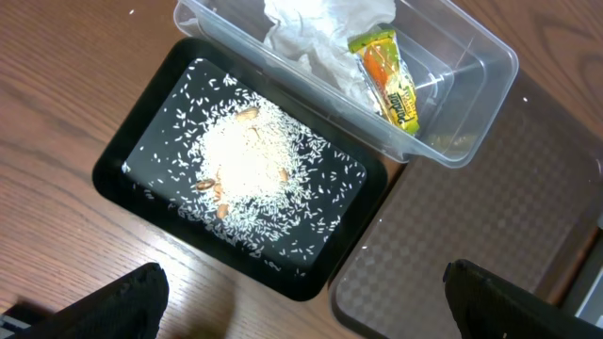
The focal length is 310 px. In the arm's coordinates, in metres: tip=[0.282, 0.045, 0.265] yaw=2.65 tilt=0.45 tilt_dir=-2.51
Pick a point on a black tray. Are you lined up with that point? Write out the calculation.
Black tray: at (300, 286)
Spot straight below the gripper: (256, 186)
Gap right in the image: about 0.052 m
Gap up in the image: about -0.123 m
Image right, in the arm's axes = (cos(yaw), sin(yaw)) = (cos(2.65), sin(2.65)) = (-0.882, 0.472)
Image up, in the arm's axes = (-sin(yaw), cos(yaw)) = (-0.472, -0.882)
Move = gap right * image right + gap up * image up = 0.052 * (-0.882, 0.472) + (-0.123) * (-0.472, -0.882) = (0.012, 0.133) m
Target = tip + move = (0.282, 0.045) + (0.012, 0.133) = (0.294, 0.178) m
Distance to move = sqrt(0.012^2 + 0.133^2) = 0.134 m
Lined up (within 0.02 m)? 0.134 >= 0.02, so no
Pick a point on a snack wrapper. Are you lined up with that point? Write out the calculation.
Snack wrapper: at (373, 47)
Spot straight below the gripper: (256, 186)
Gap right in the image: about 0.123 m
Gap up in the image: about 0.154 m
Image right, in the arm's axes = (cos(yaw), sin(yaw)) = (cos(2.65), sin(2.65)) = (-0.882, 0.472)
Image up, in the arm's axes = (-sin(yaw), cos(yaw)) = (-0.472, -0.882)
Move = gap right * image right + gap up * image up = 0.123 * (-0.882, 0.472) + 0.154 * (-0.472, -0.882) = (-0.181, -0.078) m
Target = tip + move = (0.282, 0.045) + (-0.181, -0.078) = (0.101, -0.033) m
Distance to move = sqrt((-0.181)^2 + (-0.078)^2) = 0.197 m
Lined up (within 0.02 m)? 0.197 >= 0.02, so no
